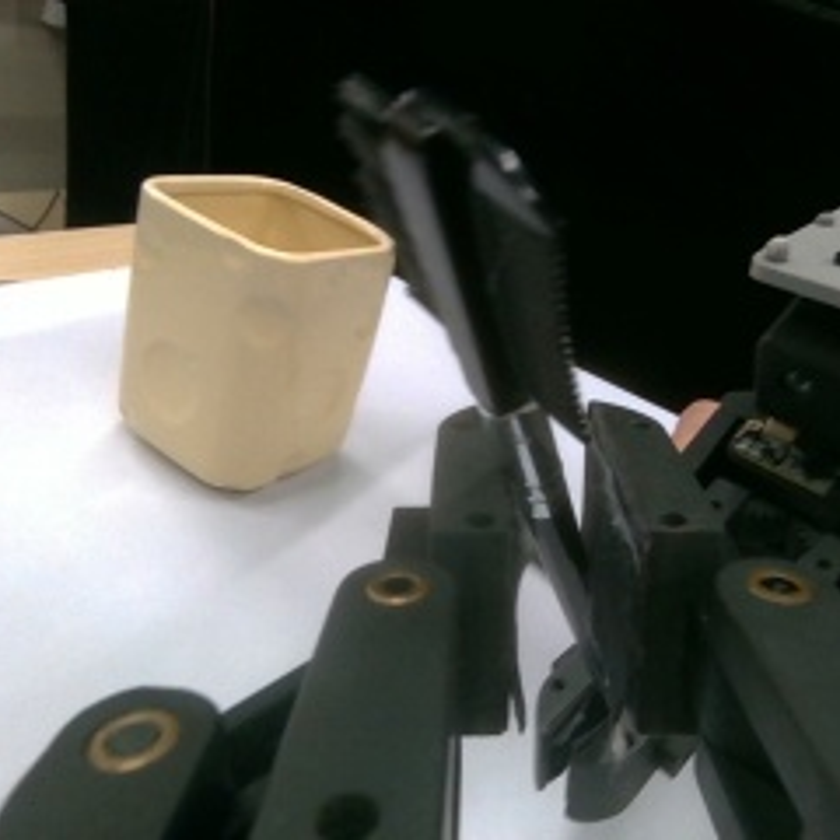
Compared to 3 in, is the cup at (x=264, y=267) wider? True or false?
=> true
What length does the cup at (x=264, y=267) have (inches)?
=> 5.4 in
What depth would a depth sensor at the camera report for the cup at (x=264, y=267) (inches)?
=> 10.3 in
